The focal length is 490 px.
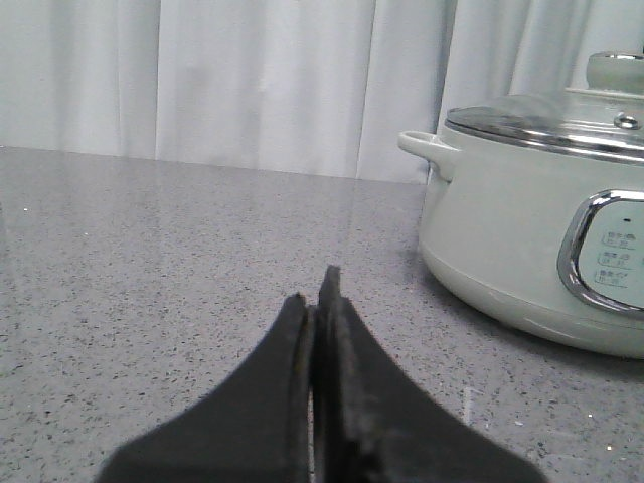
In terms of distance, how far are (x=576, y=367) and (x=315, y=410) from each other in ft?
0.868

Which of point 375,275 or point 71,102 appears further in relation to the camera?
point 71,102

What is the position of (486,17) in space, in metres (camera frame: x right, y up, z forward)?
(0.234, 0.288, 0.710)

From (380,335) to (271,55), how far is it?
1.723ft

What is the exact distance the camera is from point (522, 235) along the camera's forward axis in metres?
0.311

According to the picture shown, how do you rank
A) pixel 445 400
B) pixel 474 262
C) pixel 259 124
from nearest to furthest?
pixel 445 400, pixel 474 262, pixel 259 124

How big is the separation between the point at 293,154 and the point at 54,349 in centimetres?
53.8

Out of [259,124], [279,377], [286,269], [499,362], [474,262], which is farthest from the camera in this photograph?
[259,124]

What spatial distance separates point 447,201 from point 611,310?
0.126m

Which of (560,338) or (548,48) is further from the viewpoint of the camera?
(548,48)

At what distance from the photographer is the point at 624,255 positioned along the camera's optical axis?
0.916 feet

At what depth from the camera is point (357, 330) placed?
0.102 metres

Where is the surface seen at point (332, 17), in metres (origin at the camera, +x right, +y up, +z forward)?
(0.014, 0.289, 0.712)

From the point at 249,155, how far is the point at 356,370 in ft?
2.354

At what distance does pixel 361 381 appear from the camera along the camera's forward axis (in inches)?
3.12

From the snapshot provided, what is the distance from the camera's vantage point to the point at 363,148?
0.772 m

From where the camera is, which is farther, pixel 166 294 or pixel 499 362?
pixel 166 294

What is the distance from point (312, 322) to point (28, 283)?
0.321m

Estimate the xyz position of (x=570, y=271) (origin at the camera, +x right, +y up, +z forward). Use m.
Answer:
(0.147, -0.031, 0.295)

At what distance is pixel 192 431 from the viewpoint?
0.062 m

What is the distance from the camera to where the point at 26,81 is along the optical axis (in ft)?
2.415

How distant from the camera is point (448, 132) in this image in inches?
14.71

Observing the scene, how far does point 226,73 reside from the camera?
73.6 cm
